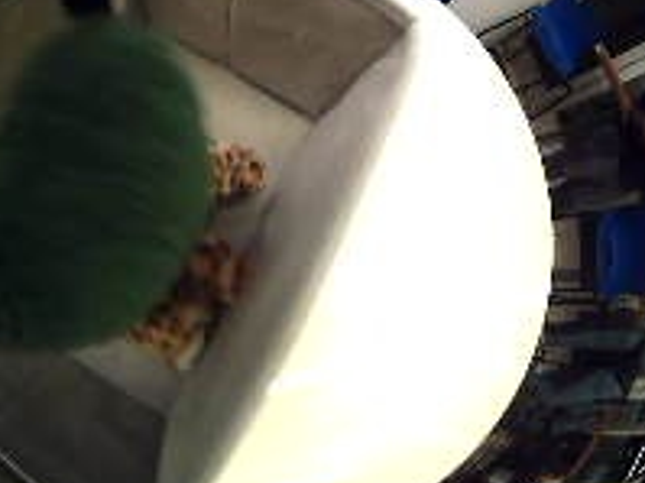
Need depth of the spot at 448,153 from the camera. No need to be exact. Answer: Around 303mm.
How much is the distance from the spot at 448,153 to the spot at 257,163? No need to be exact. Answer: Around 272mm.
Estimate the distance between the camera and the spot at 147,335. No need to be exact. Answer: Around 120mm.
